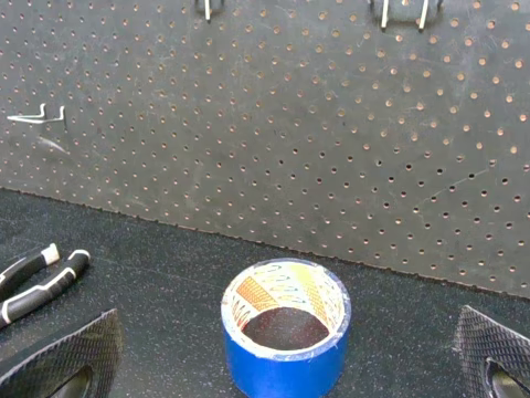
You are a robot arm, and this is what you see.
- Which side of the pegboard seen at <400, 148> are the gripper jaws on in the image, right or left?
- left
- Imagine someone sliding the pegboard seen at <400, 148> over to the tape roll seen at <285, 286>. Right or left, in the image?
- left
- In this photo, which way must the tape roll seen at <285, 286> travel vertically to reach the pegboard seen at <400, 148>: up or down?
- up
